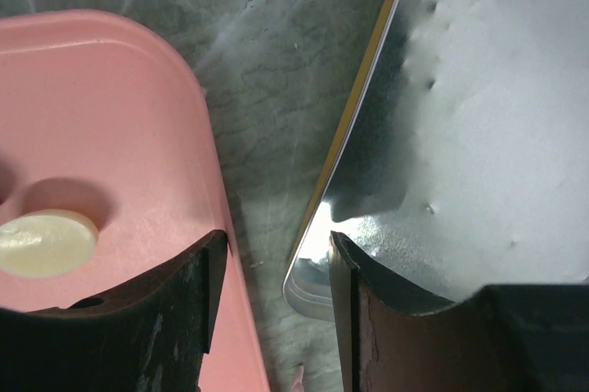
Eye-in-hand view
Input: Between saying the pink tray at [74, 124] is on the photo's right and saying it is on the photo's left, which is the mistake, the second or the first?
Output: the first
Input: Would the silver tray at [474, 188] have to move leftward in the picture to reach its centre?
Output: yes
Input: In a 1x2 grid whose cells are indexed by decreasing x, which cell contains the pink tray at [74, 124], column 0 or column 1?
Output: column 1
